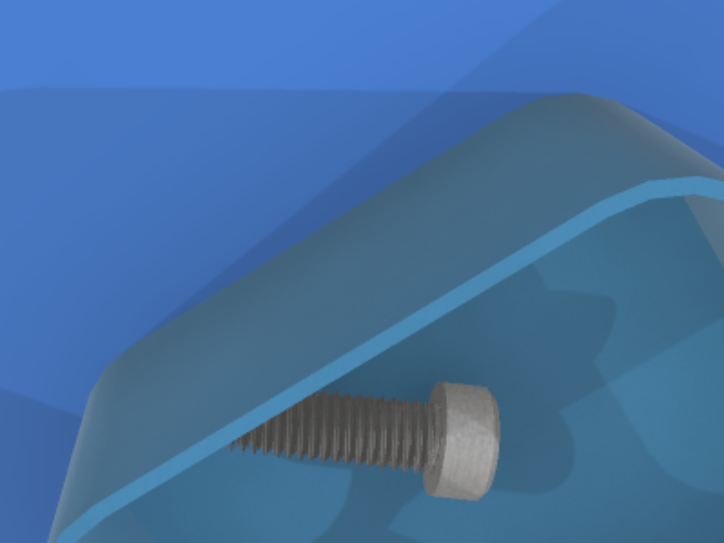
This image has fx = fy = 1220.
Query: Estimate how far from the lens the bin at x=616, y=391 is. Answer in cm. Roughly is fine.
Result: The camera sees the bin at x=616, y=391 at a depth of 29 cm.
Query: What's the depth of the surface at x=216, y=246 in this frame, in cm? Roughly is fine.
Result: The surface at x=216, y=246 sits 27 cm from the camera.
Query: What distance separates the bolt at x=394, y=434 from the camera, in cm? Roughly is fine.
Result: Measured from the camera, the bolt at x=394, y=434 is 27 cm away.
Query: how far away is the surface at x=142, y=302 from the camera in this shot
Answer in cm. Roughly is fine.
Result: The camera sees the surface at x=142, y=302 at a depth of 27 cm.
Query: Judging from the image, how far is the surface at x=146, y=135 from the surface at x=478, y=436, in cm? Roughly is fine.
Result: Straight-line distance, the surface at x=146, y=135 to the surface at x=478, y=436: 10 cm.
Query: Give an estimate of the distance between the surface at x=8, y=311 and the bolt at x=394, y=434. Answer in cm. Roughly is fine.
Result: Between the surface at x=8, y=311 and the bolt at x=394, y=434, the distance is 9 cm.
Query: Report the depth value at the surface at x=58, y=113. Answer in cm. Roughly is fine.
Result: The scene depth at the surface at x=58, y=113 is 26 cm.
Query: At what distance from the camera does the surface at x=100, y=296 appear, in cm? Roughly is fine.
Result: From the lens, the surface at x=100, y=296 is about 27 cm away.
